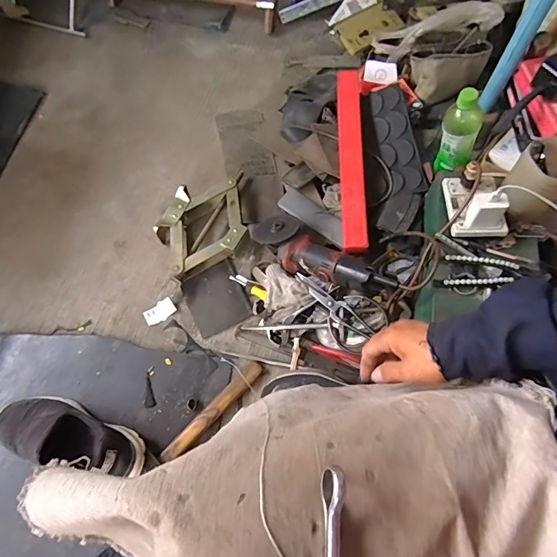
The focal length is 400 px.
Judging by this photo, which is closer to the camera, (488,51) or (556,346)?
(556,346)

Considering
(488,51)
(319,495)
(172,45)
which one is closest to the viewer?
(319,495)

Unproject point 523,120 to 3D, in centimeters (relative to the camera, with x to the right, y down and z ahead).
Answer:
(42.4, -27.3, 68.5)

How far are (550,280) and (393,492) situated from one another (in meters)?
0.556

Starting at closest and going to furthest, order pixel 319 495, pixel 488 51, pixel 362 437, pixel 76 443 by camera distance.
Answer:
pixel 319 495, pixel 362 437, pixel 76 443, pixel 488 51

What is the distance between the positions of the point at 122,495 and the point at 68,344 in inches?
20.82

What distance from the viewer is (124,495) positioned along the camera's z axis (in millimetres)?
282

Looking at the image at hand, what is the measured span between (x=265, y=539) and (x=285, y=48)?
1.064 metres

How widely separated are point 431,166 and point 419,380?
0.511m

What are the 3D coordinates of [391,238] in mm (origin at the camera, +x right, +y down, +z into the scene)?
(206, -72, 721)

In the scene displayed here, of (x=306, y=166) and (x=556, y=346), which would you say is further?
(x=306, y=166)

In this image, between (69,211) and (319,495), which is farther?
(69,211)

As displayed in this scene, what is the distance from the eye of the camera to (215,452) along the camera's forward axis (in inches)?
12.25

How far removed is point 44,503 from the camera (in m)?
0.304

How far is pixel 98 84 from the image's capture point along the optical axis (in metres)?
0.967

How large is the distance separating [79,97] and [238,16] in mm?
449

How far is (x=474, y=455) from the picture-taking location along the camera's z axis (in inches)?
12.17

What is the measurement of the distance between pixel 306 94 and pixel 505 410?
2.654 ft

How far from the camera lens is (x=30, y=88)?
939mm

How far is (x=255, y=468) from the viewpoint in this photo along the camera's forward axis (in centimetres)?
29.6

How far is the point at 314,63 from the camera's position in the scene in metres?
0.982

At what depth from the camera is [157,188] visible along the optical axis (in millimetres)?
873

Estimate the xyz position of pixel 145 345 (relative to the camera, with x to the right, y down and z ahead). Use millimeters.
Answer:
(-247, 126, 737)
